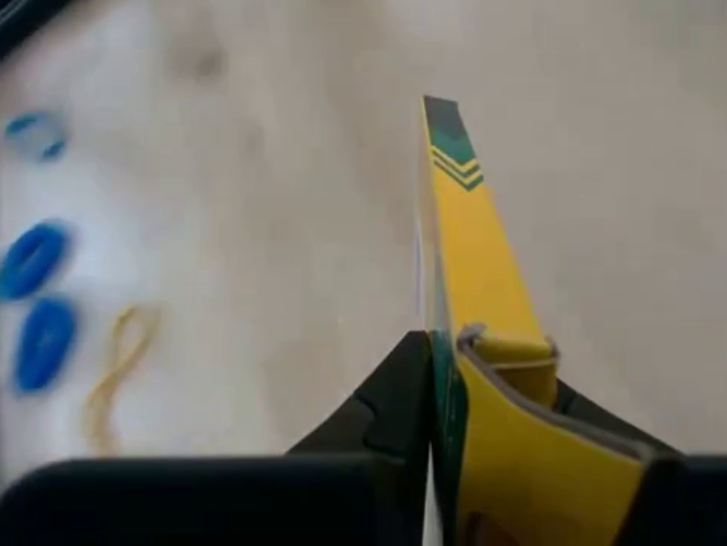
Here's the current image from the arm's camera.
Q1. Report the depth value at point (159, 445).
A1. 0.260 meters

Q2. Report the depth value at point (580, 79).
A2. 0.216 meters

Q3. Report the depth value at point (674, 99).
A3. 0.194 meters

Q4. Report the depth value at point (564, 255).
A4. 0.196 meters

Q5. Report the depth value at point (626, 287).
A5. 0.181 meters

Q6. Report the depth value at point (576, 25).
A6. 0.226 meters

